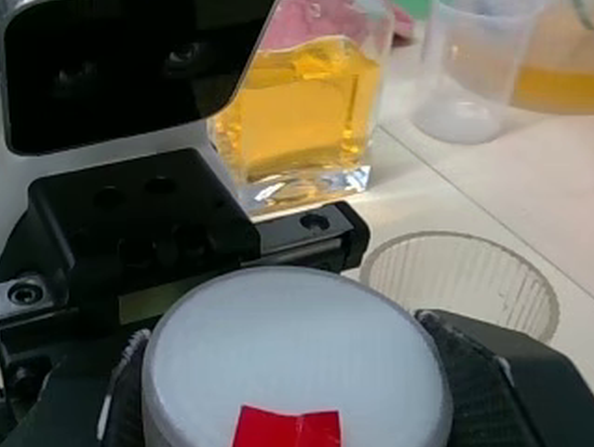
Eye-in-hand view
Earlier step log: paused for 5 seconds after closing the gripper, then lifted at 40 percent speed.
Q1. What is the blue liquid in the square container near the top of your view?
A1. The liquid in that container is yellow, not blue, and I can't tell what it is.

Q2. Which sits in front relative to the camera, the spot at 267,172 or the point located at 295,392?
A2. point located at 295,392

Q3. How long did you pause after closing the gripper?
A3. I paused for 5 seconds after closing the gripper.

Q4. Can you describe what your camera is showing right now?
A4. A round, whitish object with a red patch on it sits between my dark gripper fingers. Beyond it, a clear square container of yellow liquid stands on a pale surface, next to a ribbed circular shape. A translucent cup and some more yellow liquid are visible toward the upper right.

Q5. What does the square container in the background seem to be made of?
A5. Clear glass or clear plastic

